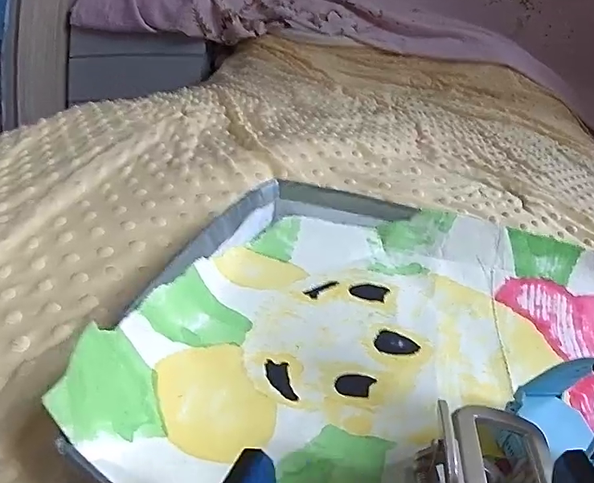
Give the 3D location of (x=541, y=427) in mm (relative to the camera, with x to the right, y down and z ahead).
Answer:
(93, 71, 165)

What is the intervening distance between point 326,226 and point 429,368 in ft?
0.435

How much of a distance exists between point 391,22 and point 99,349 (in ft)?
3.981

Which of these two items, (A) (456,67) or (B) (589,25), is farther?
(B) (589,25)

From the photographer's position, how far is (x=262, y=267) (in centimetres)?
27.7

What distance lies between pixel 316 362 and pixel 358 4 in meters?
1.194

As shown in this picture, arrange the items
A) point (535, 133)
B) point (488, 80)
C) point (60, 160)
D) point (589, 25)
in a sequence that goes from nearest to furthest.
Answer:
point (60, 160) < point (535, 133) < point (488, 80) < point (589, 25)

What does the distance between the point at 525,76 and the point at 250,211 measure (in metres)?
1.020

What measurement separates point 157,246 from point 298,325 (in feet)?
0.354

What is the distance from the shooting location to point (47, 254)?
26.1 cm

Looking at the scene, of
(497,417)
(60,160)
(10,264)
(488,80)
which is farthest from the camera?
(488,80)

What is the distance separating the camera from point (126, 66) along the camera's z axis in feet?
3.963

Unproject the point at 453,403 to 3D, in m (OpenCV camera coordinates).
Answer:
(0.066, 0.069, 0.195)

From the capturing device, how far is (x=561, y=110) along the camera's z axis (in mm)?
1043

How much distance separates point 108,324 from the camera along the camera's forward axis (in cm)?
22.0

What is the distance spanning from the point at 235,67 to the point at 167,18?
279 millimetres

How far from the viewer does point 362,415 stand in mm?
187

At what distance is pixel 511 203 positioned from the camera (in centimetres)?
46.0

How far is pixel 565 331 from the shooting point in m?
0.262

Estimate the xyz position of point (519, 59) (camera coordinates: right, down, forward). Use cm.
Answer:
(52.5, -48.0, 110.2)

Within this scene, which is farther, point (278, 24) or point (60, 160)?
point (278, 24)

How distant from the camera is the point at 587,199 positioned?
516mm

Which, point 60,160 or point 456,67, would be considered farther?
point 456,67
